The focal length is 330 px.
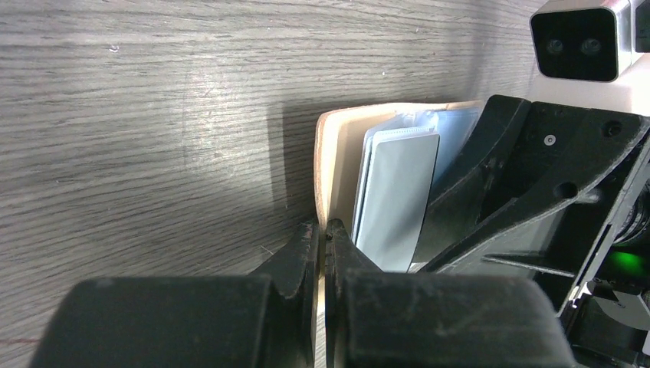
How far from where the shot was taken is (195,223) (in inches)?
4.43

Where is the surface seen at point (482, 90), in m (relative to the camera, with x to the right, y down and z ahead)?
(0.113, -0.069, 0.236)

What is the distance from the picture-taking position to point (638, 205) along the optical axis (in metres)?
0.18

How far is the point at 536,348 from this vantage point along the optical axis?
3.0 cm

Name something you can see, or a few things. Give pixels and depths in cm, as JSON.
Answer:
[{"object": "pale blue-grey card", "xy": [398, 192], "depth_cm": 15.0}]

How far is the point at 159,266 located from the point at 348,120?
0.289 ft

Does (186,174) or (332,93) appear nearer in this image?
(186,174)

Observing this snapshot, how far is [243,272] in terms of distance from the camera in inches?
5.20

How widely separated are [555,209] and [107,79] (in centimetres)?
16.8

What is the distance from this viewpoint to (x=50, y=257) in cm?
8.7

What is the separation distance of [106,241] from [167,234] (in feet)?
0.06

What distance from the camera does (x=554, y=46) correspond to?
182mm

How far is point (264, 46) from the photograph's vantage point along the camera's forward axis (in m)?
0.11

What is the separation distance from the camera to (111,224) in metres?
0.10

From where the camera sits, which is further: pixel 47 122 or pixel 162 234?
pixel 162 234

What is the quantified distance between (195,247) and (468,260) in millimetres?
111

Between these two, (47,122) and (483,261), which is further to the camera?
(483,261)

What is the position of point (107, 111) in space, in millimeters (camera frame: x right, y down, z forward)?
(-58, -20, 87)
